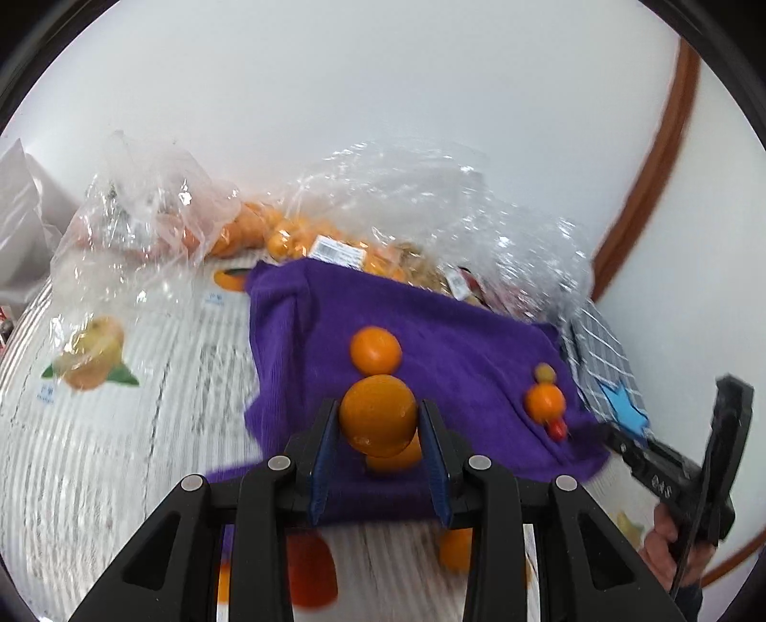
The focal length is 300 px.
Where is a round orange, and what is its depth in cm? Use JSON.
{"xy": [378, 409], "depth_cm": 11.2}
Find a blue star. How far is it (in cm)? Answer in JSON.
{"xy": [621, 405], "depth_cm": 35.0}
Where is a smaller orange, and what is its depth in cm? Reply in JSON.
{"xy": [544, 402], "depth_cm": 25.2}
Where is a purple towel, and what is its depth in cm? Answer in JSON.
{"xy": [469, 359], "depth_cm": 30.4}
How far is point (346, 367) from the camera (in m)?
0.230
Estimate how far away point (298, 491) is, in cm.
7.2
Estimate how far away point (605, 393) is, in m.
0.355
